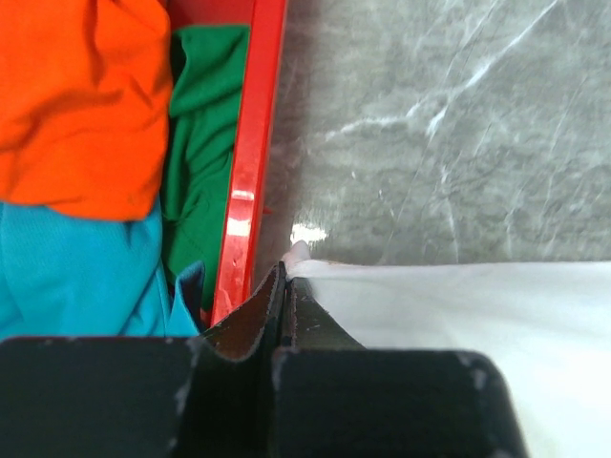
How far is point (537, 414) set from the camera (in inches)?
8.25

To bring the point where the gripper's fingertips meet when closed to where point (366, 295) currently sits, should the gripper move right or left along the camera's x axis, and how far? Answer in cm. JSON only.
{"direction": "right", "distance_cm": 4.2}

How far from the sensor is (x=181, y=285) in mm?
175

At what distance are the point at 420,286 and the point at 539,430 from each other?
105 millimetres

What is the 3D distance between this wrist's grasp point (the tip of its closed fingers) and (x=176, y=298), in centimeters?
6.0

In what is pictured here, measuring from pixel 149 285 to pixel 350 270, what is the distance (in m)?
0.115

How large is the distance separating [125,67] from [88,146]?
0.142 ft

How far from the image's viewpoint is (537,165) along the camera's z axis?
22.6 cm

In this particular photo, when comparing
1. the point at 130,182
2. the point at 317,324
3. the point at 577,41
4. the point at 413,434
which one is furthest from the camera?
the point at 577,41

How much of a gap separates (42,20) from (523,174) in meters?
0.266

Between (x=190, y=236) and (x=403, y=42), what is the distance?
0.180 metres

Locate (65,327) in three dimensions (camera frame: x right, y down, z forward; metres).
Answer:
(-0.129, 0.052, 0.199)

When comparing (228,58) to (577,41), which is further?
(577,41)

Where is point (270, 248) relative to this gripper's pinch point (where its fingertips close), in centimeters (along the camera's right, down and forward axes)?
(-1.5, -0.7, 8.7)

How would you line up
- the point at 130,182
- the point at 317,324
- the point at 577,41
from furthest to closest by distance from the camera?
1. the point at 577,41
2. the point at 130,182
3. the point at 317,324

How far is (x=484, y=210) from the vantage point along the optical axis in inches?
8.94

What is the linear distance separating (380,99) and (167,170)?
13.7cm

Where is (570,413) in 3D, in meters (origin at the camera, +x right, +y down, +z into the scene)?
(0.149, 0.102, 0.207)

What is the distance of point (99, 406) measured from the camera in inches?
1.20

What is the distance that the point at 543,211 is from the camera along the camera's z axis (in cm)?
22.4

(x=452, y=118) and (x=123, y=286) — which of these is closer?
(x=123, y=286)

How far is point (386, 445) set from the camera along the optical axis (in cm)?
2.9

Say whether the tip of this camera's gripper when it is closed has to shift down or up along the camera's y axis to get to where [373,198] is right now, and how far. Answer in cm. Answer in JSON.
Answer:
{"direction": "up", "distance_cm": 3.8}

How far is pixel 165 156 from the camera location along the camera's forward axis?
207 mm

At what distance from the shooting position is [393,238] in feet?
0.757

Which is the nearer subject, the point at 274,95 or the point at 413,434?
the point at 413,434

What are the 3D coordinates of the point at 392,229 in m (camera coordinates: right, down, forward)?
(0.055, -0.001, 0.231)
